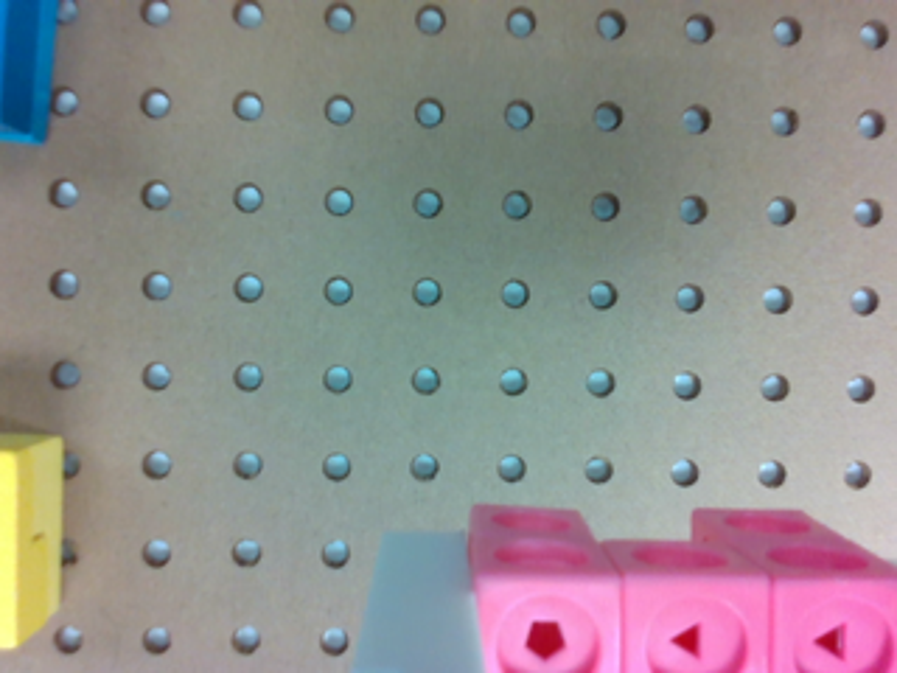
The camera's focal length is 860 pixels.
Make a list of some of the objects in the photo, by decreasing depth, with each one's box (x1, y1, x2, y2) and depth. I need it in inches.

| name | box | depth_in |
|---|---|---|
| yellow block | [0, 435, 64, 648] | 8.9 |
| blue plastic bin | [0, 0, 59, 143] | 8.8 |

